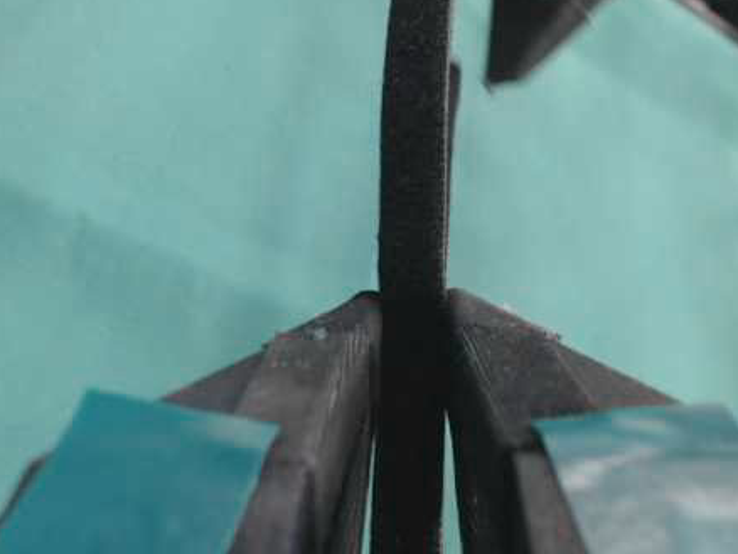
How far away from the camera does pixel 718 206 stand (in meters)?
0.592

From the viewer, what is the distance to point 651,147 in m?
0.588

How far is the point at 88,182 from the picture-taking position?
0.372 meters

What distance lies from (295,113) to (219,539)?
15.20 inches

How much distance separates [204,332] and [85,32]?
133 mm

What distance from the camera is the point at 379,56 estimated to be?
1.646ft

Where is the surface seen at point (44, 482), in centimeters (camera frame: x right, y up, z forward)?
(-2.4, -1.5, 7.8)

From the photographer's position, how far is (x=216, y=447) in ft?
0.273

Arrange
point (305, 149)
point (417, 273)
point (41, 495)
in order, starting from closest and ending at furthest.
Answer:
point (41, 495) < point (417, 273) < point (305, 149)

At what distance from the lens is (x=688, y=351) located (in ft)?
1.645

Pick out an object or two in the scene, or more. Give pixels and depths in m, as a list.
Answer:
- Velcro (417, 137): 0.146 m

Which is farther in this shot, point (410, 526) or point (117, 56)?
point (117, 56)

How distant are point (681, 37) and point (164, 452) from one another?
65.2 cm

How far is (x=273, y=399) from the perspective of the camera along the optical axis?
0.101 meters

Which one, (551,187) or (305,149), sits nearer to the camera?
(305,149)

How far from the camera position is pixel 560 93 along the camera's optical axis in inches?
22.35

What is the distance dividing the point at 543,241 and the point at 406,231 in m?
0.350

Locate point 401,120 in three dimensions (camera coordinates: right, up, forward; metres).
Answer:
(0.004, 0.021, 0.146)
